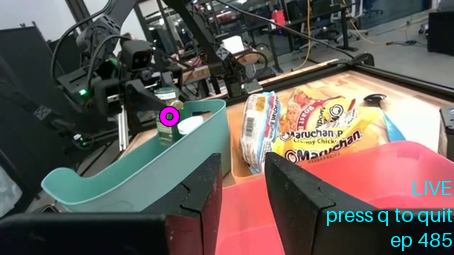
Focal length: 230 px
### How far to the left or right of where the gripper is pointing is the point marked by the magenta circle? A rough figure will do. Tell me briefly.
Something like 12 centimetres left.

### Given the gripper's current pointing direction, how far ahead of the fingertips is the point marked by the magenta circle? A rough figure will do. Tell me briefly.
Approx. 31 centimetres.

